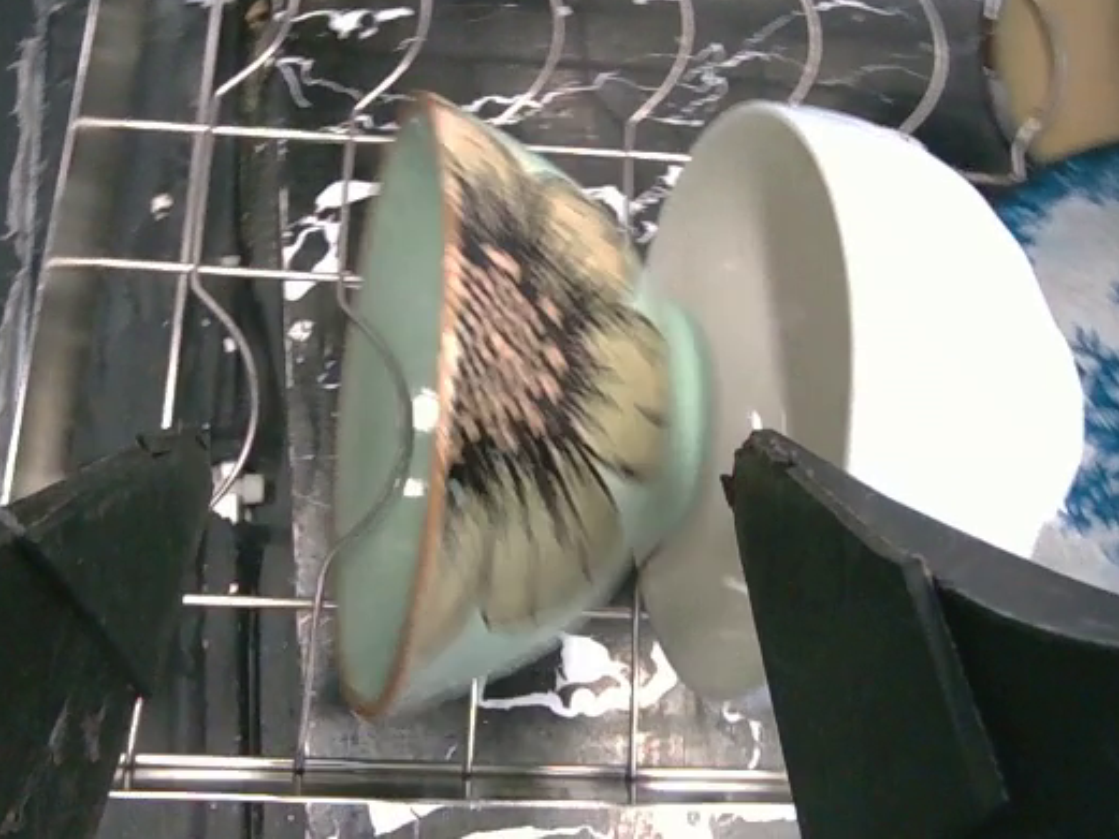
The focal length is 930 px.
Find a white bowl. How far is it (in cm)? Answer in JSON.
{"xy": [952, 419], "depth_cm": 13.8}
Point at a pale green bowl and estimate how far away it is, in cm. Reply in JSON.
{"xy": [548, 357], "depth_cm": 14.7}
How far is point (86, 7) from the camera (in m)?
0.309
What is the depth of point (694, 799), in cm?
25.4
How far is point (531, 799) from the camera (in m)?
0.252
